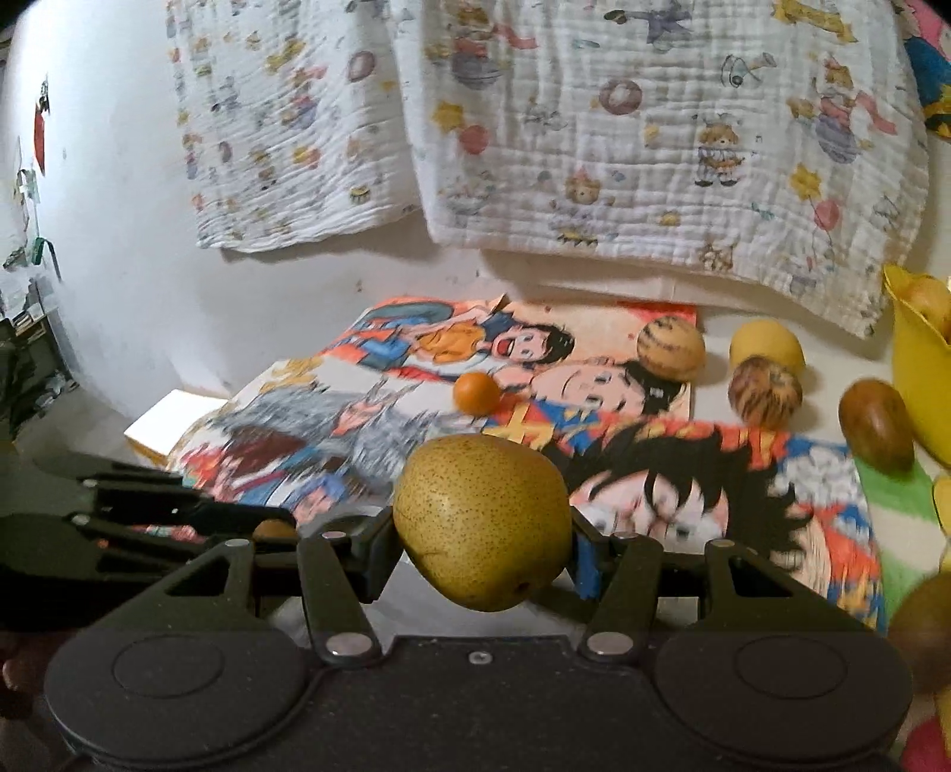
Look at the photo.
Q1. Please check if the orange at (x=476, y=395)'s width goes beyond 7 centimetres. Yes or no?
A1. no

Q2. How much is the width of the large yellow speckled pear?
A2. roughly 4.9 centimetres

